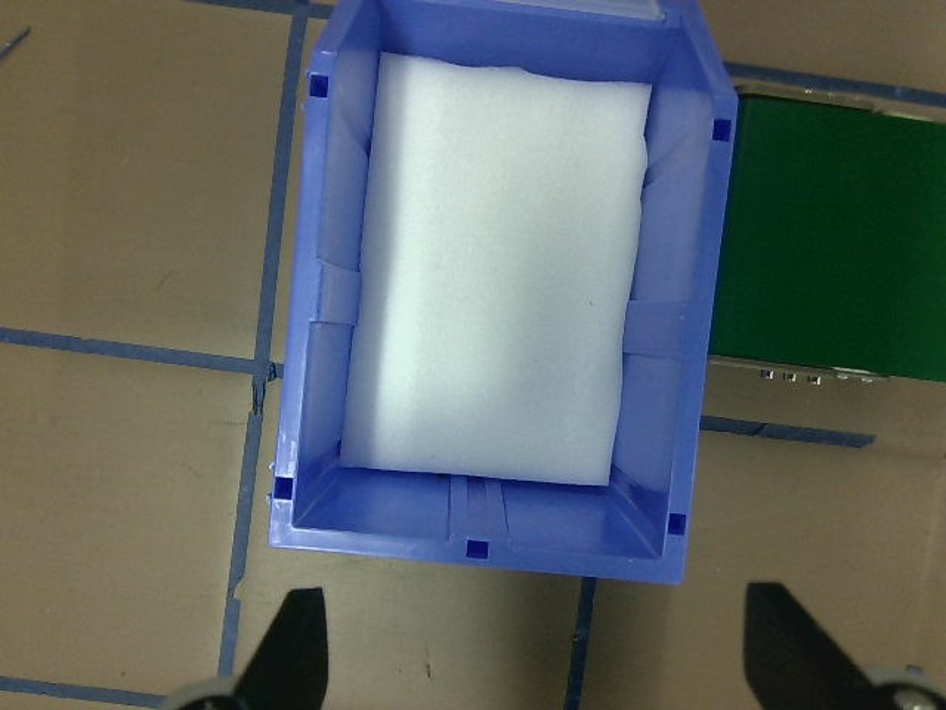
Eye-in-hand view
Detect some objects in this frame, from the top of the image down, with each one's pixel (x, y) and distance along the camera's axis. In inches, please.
1. white foam sheet: [503, 207]; 16.5 in
2. green board: [834, 253]; 15.3 in
3. blue plastic bin: [636, 527]; 14.4 in

